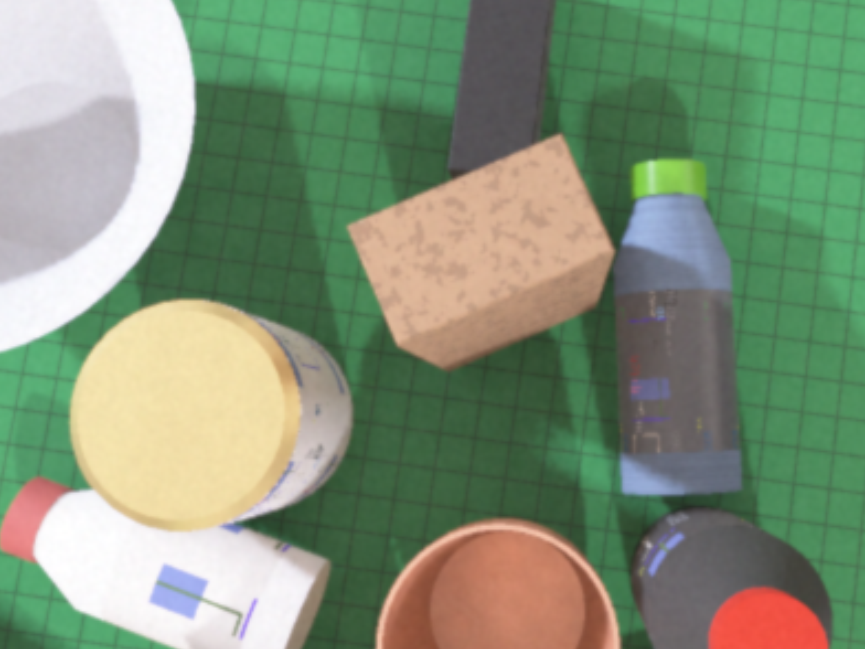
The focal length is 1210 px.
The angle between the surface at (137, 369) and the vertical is 90 deg.
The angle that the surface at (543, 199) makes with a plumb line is 90 deg.
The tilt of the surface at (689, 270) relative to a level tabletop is 11 deg.
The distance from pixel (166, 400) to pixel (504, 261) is 12.8 centimetres.
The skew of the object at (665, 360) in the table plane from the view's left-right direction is 89 deg.
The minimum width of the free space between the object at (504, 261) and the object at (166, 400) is 3.9 centimetres.
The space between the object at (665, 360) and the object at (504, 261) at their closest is 0.7 centimetres.
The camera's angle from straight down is 7 deg.
